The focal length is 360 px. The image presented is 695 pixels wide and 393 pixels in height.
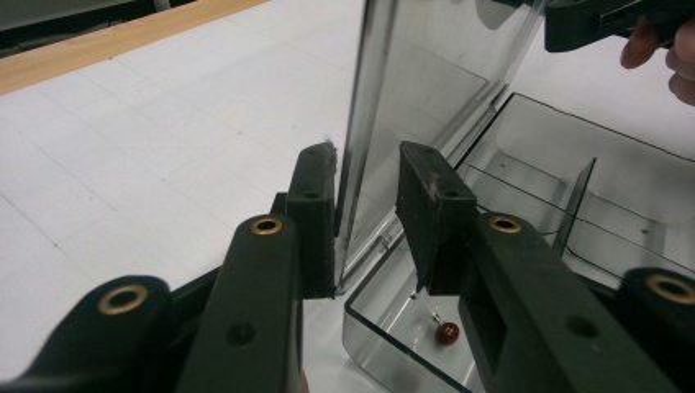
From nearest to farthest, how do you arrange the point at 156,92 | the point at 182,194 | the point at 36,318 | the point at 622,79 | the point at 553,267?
the point at 553,267 < the point at 36,318 < the point at 182,194 < the point at 156,92 < the point at 622,79

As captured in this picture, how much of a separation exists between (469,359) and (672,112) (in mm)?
316

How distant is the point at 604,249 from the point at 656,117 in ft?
0.64

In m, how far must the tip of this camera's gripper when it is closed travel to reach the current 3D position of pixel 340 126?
0.16

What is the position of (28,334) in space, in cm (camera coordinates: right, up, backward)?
(-13.4, -5.8, -14.8)

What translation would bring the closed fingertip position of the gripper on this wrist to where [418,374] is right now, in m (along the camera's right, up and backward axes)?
(0.018, -0.062, -0.007)

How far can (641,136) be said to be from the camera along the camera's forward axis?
28.3 cm

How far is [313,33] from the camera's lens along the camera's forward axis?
0.36 m

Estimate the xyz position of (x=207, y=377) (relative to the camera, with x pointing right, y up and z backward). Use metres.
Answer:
(-0.016, -0.020, -0.039)

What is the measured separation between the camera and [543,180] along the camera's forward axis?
0.767 feet

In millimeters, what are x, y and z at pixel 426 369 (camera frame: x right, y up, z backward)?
(24, -53, -110)

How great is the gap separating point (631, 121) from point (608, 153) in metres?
0.13

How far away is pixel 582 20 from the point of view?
168 millimetres

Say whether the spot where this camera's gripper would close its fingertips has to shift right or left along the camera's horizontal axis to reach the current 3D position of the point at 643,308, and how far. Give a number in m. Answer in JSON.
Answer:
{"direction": "right", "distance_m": 0.040}

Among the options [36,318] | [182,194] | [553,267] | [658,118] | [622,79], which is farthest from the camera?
[622,79]

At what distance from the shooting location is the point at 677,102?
32.3 centimetres

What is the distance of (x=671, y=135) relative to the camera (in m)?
0.29

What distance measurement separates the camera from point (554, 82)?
332 millimetres

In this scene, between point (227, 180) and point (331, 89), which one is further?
point (331, 89)

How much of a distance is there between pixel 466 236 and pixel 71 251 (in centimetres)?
19.3

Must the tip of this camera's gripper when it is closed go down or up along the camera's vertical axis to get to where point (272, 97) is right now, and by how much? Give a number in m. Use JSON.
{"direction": "up", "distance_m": 0.074}

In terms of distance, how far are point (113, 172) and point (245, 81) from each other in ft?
0.42

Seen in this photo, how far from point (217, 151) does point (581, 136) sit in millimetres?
227

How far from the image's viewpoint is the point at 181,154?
229 millimetres

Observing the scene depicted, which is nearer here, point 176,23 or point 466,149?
point 466,149

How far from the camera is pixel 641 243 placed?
0.670 feet

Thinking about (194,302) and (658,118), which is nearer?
(194,302)
